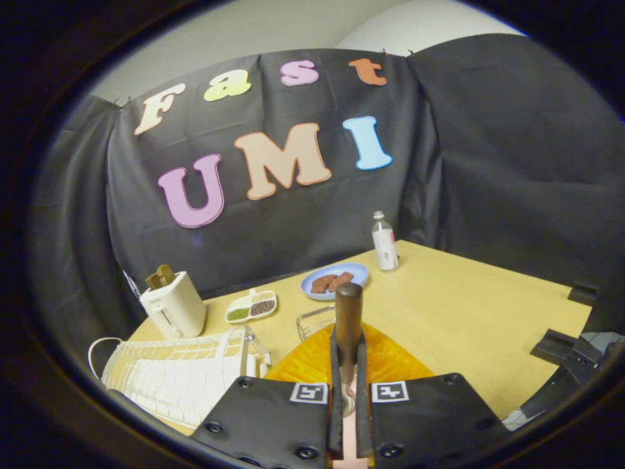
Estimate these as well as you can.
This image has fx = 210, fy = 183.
Does the small bottle near (385, 241) fall at a range of less than 0.29 metres from the camera?

Nope

Which one is more in the foreground, the spot at pixel (292, 155) or the table near (482, 313)? Answer in a sentence.

Of the two, the spot at pixel (292, 155) and the table near (482, 313), the one nearest the camera is the table near (482, 313).

Check whether the spot at pixel (454, 294) lies at a greater depth than the spoon near (347, 313).

Yep

From the camera, how far is the cream toaster near (174, 304)? Answer in a sentence.

Along the camera's viewing axis, the cream toaster near (174, 304) is 0.410 metres out.

If I drew a straight line from the small bottle near (385, 241) to the spot at pixel (292, 155), how long would it be? Answer in a sentence.

The distance separating the small bottle near (385, 241) and the spot at pixel (292, 155) is roughly 0.563 metres.

So how far away from us is the spot at pixel (454, 209) in this picture? Answer in a sentence.

The distance from the camera to the spot at pixel (454, 209) comes out to 0.923 metres.

